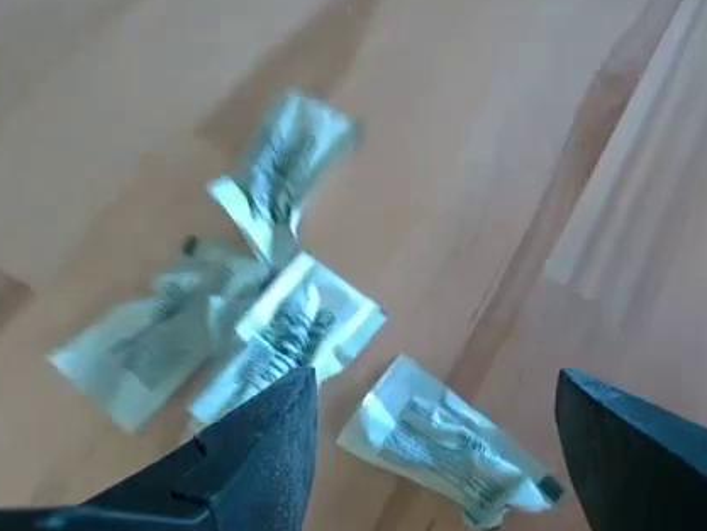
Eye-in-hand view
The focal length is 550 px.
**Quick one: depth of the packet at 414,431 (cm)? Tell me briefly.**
Its depth is about 16.3 cm.

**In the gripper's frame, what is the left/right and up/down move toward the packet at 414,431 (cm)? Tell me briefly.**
You'd move 0.3 cm to the left and 3.9 cm down.

